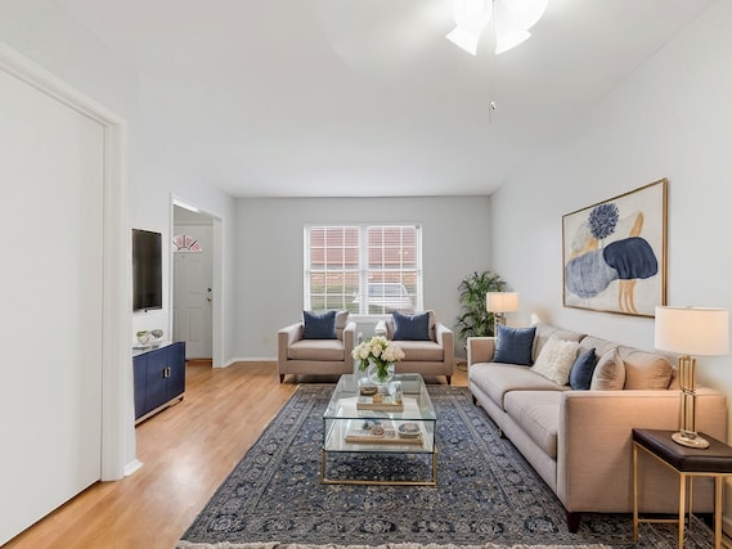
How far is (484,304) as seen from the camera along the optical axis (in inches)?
226

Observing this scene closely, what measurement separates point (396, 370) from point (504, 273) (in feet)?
6.93

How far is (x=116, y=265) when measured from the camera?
8.19 ft

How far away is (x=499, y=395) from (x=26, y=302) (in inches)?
118

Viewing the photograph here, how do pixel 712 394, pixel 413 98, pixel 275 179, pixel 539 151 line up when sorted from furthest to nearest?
pixel 275 179
pixel 539 151
pixel 413 98
pixel 712 394

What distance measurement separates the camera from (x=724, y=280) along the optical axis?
1.93 m

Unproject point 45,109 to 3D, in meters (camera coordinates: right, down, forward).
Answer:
(-1.68, -0.86, 2.11)

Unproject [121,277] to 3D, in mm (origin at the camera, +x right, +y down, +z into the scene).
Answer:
(-1530, 16, 2512)

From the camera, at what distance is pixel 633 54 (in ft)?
7.72

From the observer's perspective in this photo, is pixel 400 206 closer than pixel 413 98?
No

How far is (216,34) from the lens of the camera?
2176mm

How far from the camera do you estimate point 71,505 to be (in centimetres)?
222

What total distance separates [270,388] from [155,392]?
1.29 m

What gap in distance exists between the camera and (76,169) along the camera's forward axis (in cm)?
232

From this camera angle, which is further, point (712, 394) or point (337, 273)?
point (337, 273)

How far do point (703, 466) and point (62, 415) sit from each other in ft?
10.2

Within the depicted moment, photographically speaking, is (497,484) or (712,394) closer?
(712,394)

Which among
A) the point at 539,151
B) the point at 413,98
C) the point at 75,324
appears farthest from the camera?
the point at 539,151

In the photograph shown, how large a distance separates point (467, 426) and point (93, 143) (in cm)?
341

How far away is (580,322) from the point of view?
3406 millimetres

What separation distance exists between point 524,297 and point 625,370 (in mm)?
2496

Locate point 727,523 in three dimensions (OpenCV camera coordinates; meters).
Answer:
(1.78, 1.23, 1.91)

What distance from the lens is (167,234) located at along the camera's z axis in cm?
429
